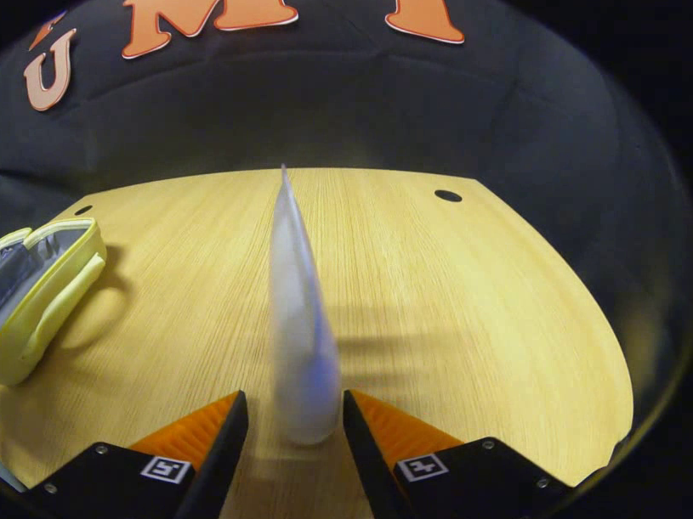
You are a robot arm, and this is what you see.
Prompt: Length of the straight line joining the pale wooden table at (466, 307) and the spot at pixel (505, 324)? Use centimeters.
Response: 4.9 cm

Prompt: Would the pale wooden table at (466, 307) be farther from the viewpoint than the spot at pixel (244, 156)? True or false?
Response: False

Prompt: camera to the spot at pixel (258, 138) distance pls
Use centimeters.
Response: 49.9 cm

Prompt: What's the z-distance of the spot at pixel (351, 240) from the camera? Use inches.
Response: 13.5 in

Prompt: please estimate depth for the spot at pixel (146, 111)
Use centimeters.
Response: 38.7 cm

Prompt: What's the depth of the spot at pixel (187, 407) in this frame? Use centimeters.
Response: 14.4 cm

